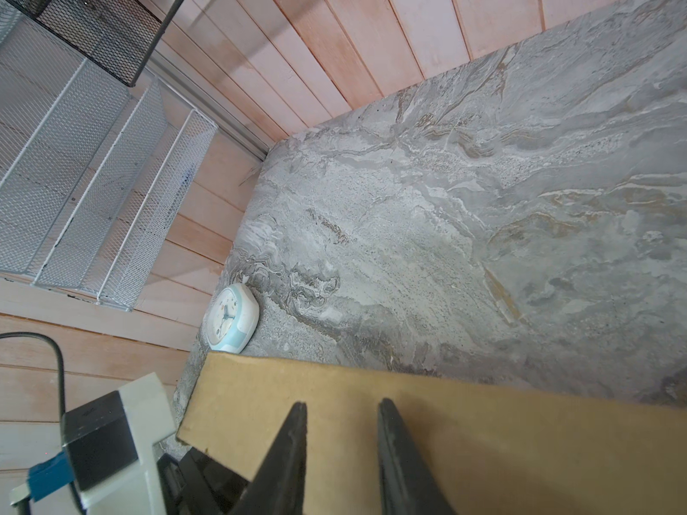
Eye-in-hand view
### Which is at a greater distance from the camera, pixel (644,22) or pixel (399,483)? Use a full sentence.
Between pixel (644,22) and pixel (399,483), the more distant from the lens is pixel (644,22).

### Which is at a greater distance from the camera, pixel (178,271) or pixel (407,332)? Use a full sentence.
Between pixel (178,271) and pixel (407,332), the more distant from the lens is pixel (178,271).

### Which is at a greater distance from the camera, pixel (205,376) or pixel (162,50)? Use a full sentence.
Between pixel (205,376) and pixel (162,50), the more distant from the lens is pixel (162,50).

